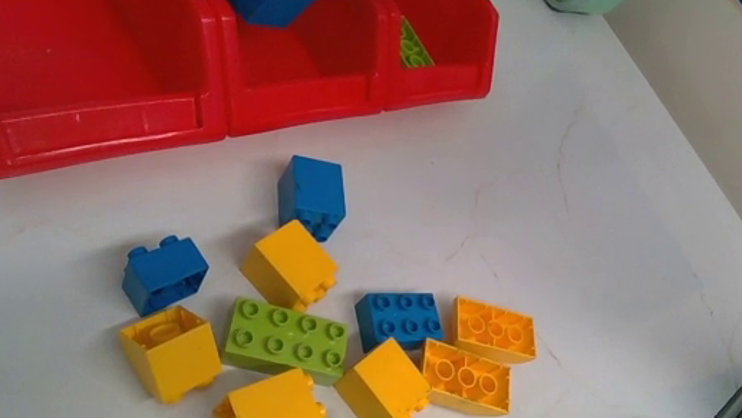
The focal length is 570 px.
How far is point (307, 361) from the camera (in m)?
0.30
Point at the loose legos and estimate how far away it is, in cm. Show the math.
Pixel: (306, 352)
Edges: (228, 328), (346, 357)
Size in the image = sqrt((346 - 228)^2 + (357 - 328)^2) = 122 px
Actual size ≈ 6.3 cm
Depth = focal length * actual size / size in the image = 570 * 6.3 / 122 = 29.4 cm
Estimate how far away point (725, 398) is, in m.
0.52
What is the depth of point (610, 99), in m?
0.67
